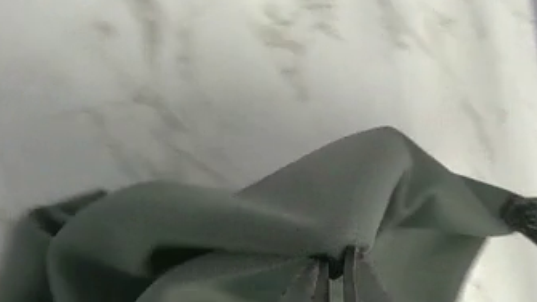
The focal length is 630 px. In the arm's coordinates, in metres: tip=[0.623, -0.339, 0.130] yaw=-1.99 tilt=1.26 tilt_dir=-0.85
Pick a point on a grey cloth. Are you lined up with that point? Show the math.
Grey cloth: at (130, 280)
Where the gripper would land, going straight down: (220, 273)
Gap right in the image ≈ 0.003 m
Gap up in the image ≈ -0.001 m
Image right, in the arm's axes = (cos(yaw), sin(yaw)) = (cos(-1.99), sin(-1.99)) = (-0.407, -0.913)
Image up, in the arm's axes = (-sin(yaw), cos(yaw)) = (0.913, -0.407)
Move = gap right × image right + gap up × image up = 0.003 × (-0.407, -0.913) + (-0.001) × (0.913, -0.407) = (-0.002, -0.002) m
Goal = tip + move = (0.623, -0.339) + (-0.002, -0.002) = (0.621, -0.341) m
Length of the move = √((-0.002)² + (-0.002)²) = 0.003 m
Lined up (within 0.02 m)? 0.003 < 0.02, so yes
